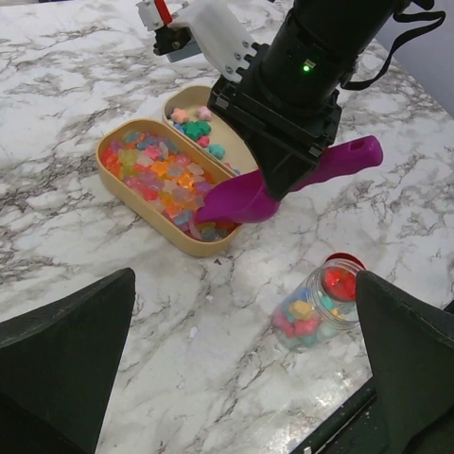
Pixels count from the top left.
fingers to the jar forward along the gripper's pointing direction (inches) = 3.4
gripper advance to level with the scoop (inches) = 7.5
the jar offset from gripper (L/R) (inches; use signs: + is right) = 2.5
the scoop L/R of the fingertips = left
